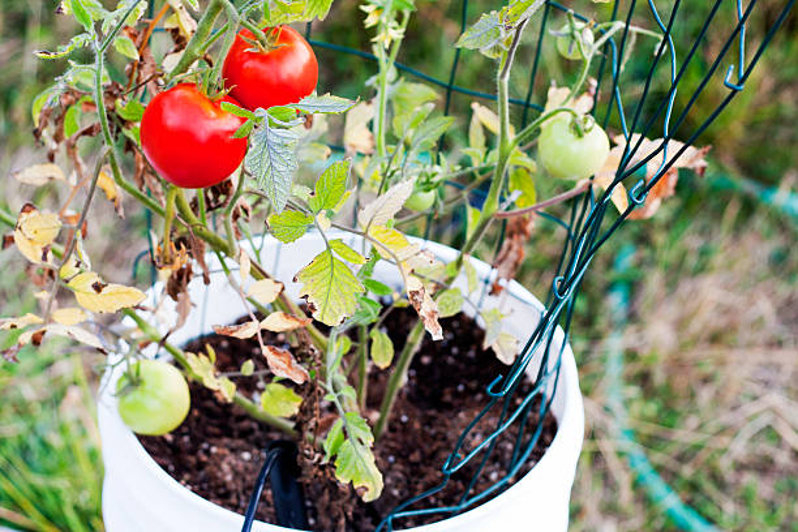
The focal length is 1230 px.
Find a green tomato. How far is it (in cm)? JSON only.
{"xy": [153, 398], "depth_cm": 87.3}
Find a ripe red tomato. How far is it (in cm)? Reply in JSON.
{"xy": [191, 137], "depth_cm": 69.5}
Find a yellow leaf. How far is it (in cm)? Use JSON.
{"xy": [103, 294], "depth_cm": 81.1}
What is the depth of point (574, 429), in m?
0.882
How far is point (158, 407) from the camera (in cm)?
87.7
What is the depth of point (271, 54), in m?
0.714
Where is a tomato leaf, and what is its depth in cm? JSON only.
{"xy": [273, 162], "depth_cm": 67.0}
